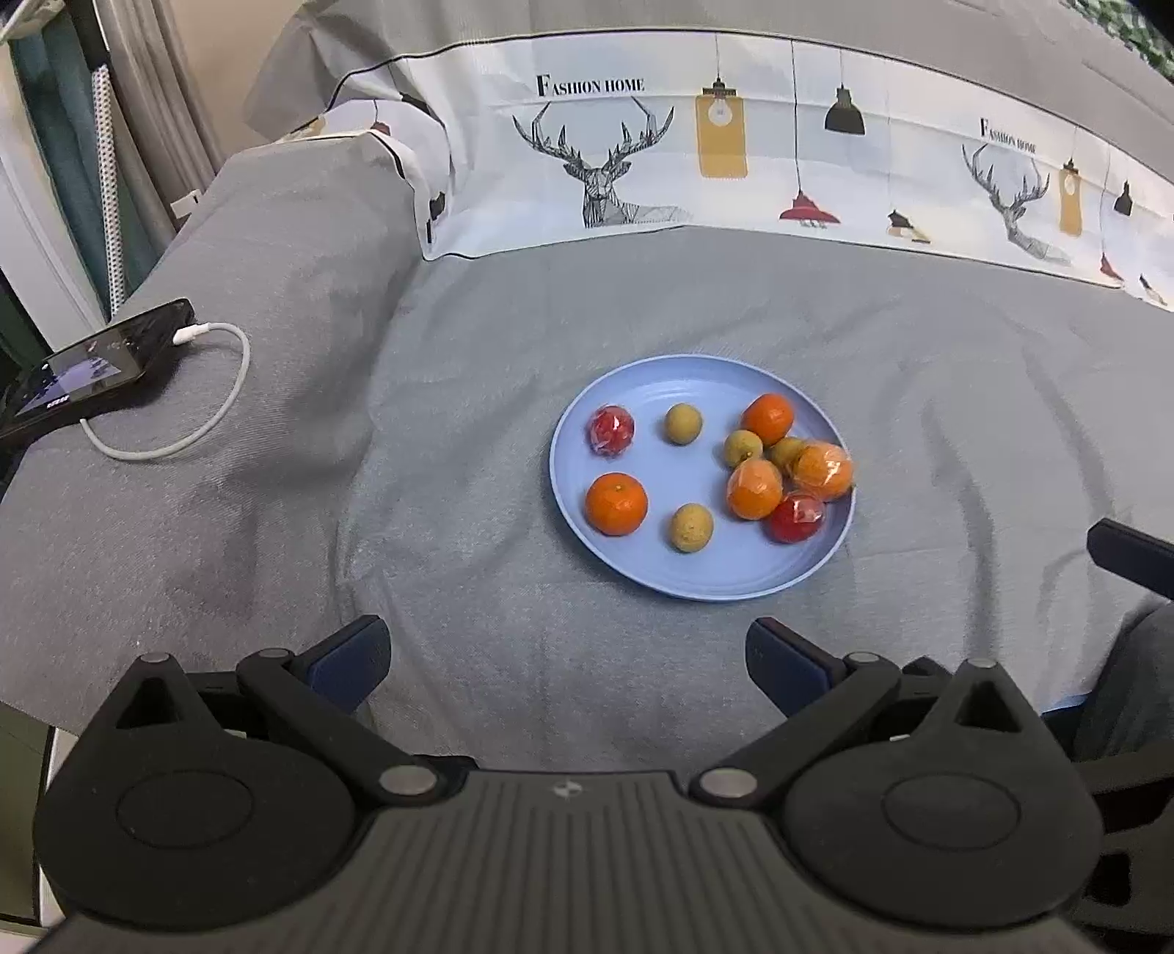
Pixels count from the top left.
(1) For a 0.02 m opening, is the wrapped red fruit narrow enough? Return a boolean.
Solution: false
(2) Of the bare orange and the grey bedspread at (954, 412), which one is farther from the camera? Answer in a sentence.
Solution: Of the grey bedspread and the bare orange, the more distant from the viewpoint is the grey bedspread.
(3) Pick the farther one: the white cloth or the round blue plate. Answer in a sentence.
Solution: Measured from the camera, the farther of the white cloth and the round blue plate is the white cloth.
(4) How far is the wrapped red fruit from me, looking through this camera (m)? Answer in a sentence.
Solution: The depth of the wrapped red fruit is 0.356 m.
